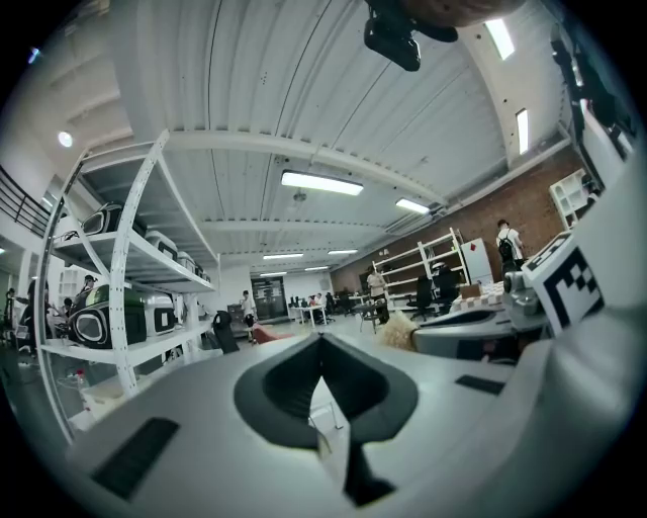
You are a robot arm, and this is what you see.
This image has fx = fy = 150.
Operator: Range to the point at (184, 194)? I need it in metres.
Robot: 1.772 m
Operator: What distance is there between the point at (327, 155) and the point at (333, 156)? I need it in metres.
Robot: 0.091 m
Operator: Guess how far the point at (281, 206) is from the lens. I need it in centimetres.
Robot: 278.6 cm
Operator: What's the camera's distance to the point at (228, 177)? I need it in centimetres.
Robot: 180.5 cm
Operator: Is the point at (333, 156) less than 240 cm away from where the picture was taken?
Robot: yep
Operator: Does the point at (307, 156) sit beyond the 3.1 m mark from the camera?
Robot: nope
